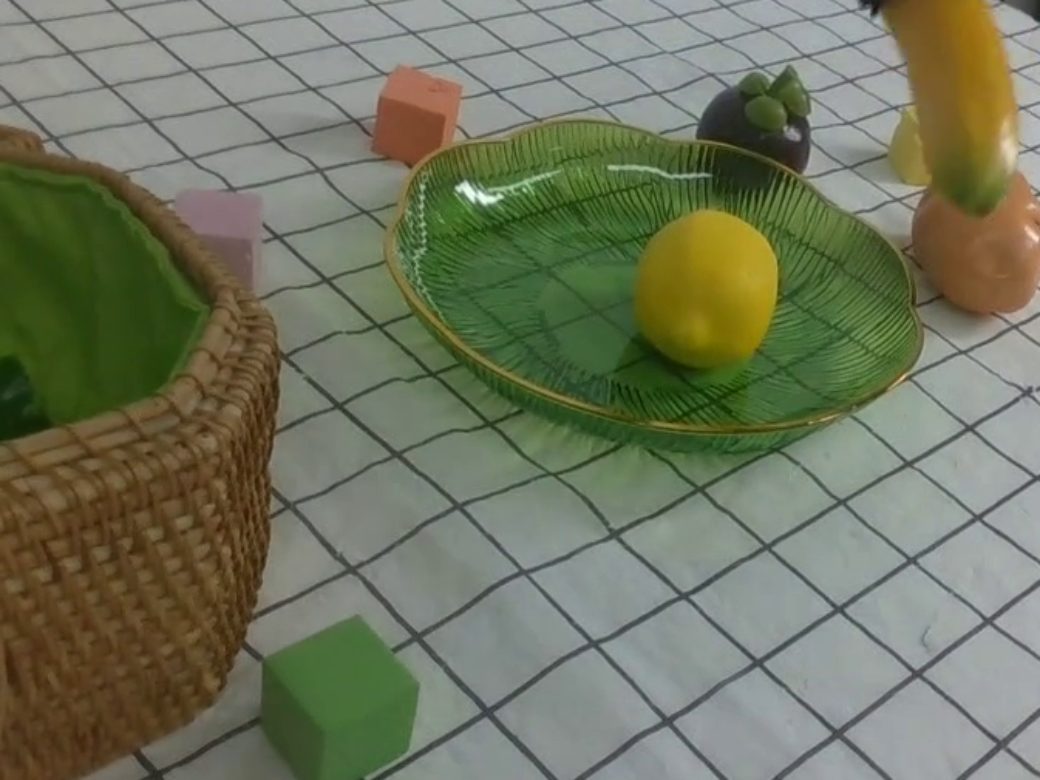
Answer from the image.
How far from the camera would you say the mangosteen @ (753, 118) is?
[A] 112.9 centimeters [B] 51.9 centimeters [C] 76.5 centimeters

[C] 76.5 centimeters

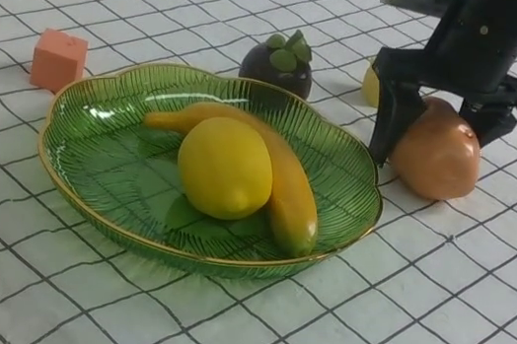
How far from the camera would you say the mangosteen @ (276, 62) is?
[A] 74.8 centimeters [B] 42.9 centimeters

[A] 74.8 centimeters

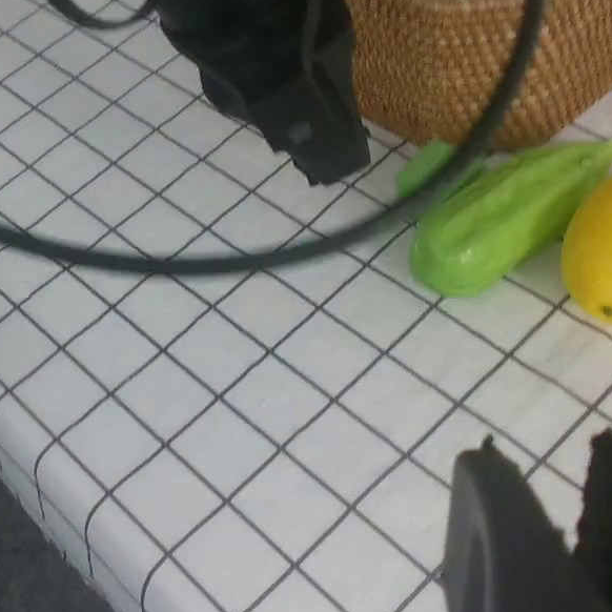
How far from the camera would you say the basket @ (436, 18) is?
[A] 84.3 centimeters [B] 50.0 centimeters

[B] 50.0 centimeters

